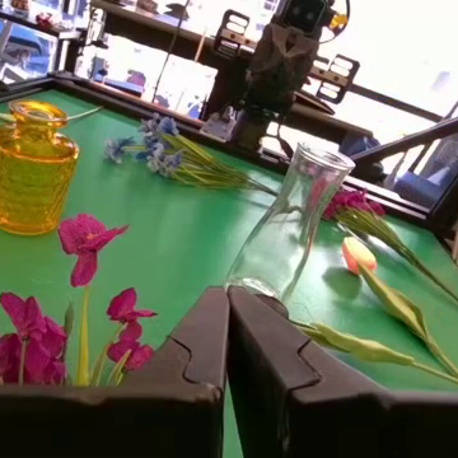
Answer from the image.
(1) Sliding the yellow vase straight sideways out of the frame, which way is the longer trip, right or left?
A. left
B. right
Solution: B
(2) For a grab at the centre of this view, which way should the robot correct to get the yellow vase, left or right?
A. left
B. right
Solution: A
